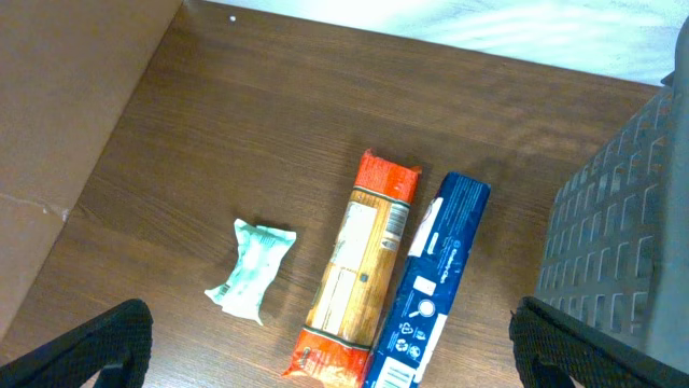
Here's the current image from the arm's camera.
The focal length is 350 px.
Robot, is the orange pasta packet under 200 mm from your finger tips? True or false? False
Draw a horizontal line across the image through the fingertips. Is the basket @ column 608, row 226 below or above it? Above
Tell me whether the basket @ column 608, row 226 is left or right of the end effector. right
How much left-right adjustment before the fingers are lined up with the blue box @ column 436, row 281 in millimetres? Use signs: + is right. 99
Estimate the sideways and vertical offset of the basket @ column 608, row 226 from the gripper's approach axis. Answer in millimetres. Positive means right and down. 198, 64
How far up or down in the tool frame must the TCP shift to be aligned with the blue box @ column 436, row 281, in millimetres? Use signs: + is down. 180
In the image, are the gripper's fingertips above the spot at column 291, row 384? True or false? True
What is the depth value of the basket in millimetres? 260
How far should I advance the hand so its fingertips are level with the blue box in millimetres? 229
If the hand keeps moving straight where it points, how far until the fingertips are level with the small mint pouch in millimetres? 280
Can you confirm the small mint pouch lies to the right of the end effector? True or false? False
